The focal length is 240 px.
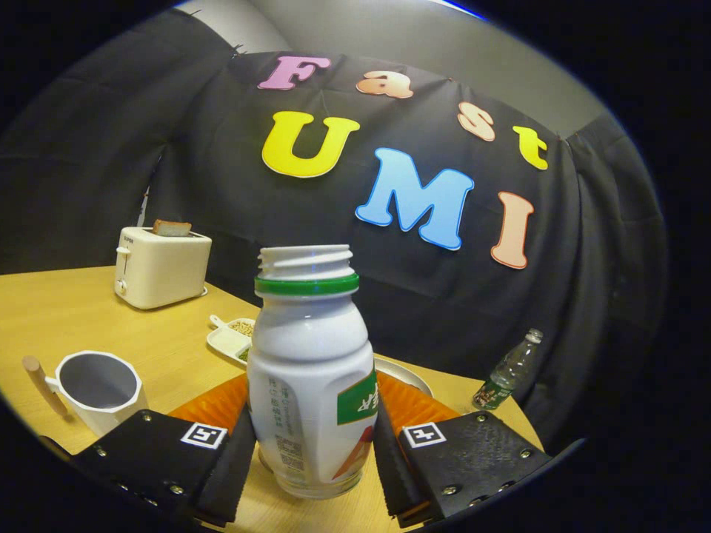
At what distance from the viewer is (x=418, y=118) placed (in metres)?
0.626

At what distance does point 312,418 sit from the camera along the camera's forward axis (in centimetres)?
7.3

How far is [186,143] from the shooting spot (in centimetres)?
64.6

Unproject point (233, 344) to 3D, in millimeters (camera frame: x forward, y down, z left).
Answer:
(339, 146, 194)

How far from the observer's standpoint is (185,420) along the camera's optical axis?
0.056 meters

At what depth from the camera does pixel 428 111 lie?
62.2cm

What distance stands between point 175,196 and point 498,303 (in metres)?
1.166

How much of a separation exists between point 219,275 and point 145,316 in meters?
0.383

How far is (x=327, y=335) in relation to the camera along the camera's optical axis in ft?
0.266

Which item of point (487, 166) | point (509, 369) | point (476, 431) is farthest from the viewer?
point (487, 166)

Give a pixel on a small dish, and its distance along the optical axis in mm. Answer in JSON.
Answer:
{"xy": [230, 337], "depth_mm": 355}

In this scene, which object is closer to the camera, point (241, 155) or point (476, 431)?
point (476, 431)

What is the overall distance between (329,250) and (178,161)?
3.204 feet

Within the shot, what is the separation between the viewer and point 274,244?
26.43 inches

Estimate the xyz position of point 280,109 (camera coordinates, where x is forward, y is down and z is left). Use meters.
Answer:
(0.635, -0.622, 0.225)

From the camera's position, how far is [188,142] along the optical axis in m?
0.646

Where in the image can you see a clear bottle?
[508, 370]

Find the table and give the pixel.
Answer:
(60, 311)

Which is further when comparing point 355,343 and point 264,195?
point 264,195

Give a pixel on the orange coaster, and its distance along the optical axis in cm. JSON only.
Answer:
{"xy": [408, 405], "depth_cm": 9.5}

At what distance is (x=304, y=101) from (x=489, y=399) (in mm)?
1024

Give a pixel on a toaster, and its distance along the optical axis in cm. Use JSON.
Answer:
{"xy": [162, 266], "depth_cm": 35.7}

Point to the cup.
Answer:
(98, 389)
